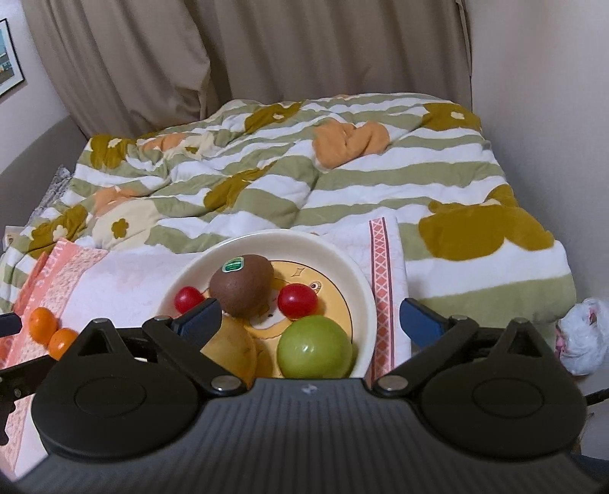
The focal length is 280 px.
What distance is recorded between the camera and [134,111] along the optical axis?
118.5cm

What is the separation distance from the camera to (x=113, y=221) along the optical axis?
0.733m

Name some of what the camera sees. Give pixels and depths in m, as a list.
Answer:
- yellow apple (232, 352): 0.176 m
- green apple (314, 352): 0.167 m
- plate (345, 263): 0.233 m

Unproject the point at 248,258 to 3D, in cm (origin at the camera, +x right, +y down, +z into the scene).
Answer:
(-5.2, 2.2, 24.6)

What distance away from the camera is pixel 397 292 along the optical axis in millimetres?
233

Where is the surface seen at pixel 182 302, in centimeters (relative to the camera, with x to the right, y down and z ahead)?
(-11.7, 6.4, 24.3)

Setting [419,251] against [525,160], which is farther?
[525,160]

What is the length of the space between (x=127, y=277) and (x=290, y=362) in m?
0.283

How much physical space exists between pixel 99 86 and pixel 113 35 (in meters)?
0.338

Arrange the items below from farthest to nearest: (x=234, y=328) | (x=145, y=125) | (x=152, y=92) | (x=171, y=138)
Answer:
(x=145, y=125), (x=152, y=92), (x=171, y=138), (x=234, y=328)

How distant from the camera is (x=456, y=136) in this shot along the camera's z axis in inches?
26.74

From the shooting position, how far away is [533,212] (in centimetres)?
64.0

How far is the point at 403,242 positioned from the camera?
1.406 ft

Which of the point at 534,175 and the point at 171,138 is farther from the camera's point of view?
the point at 171,138

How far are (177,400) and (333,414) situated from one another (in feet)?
0.106

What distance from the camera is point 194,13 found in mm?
900

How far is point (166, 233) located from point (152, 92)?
904mm

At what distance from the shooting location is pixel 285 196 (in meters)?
0.638
